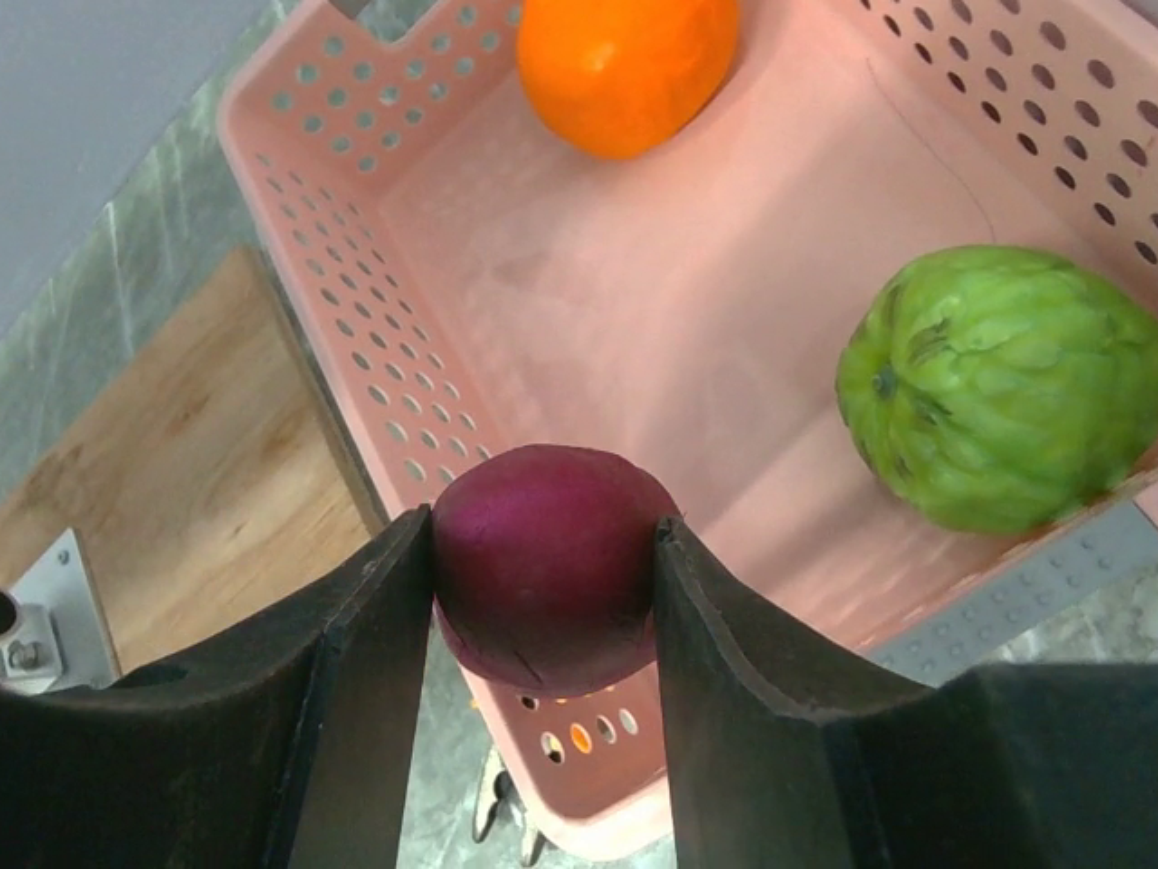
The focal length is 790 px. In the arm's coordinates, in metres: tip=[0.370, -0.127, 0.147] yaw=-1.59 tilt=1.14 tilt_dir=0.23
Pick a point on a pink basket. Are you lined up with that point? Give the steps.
Pink basket: pixel (561, 297)
Where the gripper would land, going straight down: (543, 529)
Gap right in the picture ≈ -0.067 m (measured parallel to the ground, though from here the point appears right of the landing spot)
Gap up in the picture ≈ 0.102 m
Picture right, in the arm's axes = (cos(yaw), sin(yaw)) = (cos(-1.59), sin(-1.59)) = (-0.019, -1.000)
Picture up, in the arm's axes = (-sin(yaw), cos(yaw)) = (1.000, -0.019)
Move = gap right × picture right + gap up × picture up = -0.067 × (-0.019, -1.000) + 0.102 × (1.000, -0.019) = (0.103, 0.065) m
New position = tip + move = (0.370, -0.127) + (0.103, 0.065) = (0.473, -0.062) m
Distance to move = √(0.103² + 0.065²) = 0.122 m
Lined up (within 0.02 m)? 0.122 ≥ 0.02, so no
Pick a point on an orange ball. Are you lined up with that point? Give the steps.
Orange ball: pixel (625, 62)
Where the gripper would land, going straight down: (543, 529)
Gap right in the picture ≈ -0.018 m (measured parallel to the ground, though from here the point appears right of the landing spot)
Gap up in the picture ≈ 0.161 m
Picture right, in the arm's axes = (cos(yaw), sin(yaw)) = (cos(-1.59), sin(-1.59)) = (-0.019, -1.000)
Picture up, in the arm's axes = (-sin(yaw), cos(yaw)) = (1.000, -0.019)
Move = gap right × picture right + gap up × picture up = -0.018 × (-0.019, -1.000) + 0.161 × (1.000, -0.019) = (0.161, 0.015) m
New position = tip + move = (0.370, -0.127) + (0.161, 0.015) = (0.531, -0.112) m
Distance to move = √(0.161² + 0.015²) = 0.162 m
Lined up (within 0.02 m)? 0.162 ≥ 0.02, so no
